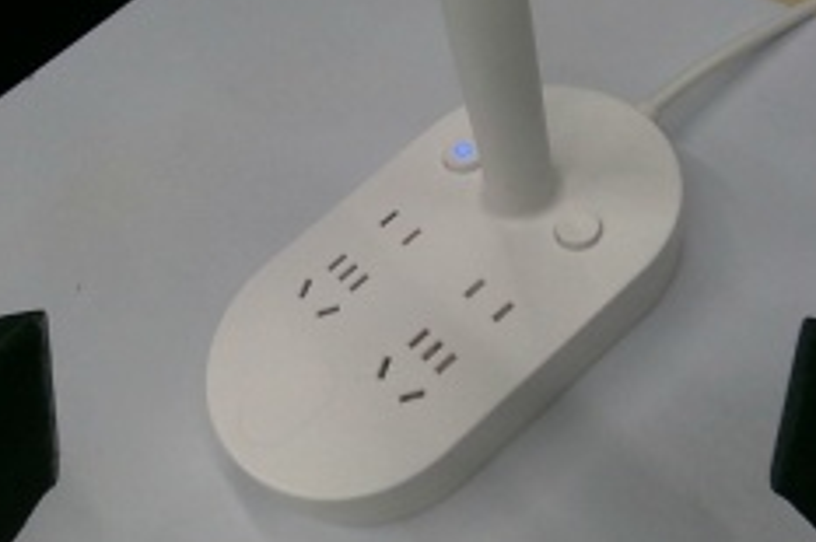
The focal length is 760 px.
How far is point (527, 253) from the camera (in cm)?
24.2
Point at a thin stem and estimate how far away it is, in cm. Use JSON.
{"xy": [488, 33], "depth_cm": 19.2}
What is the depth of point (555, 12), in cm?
33.8
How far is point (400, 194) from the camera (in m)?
0.272
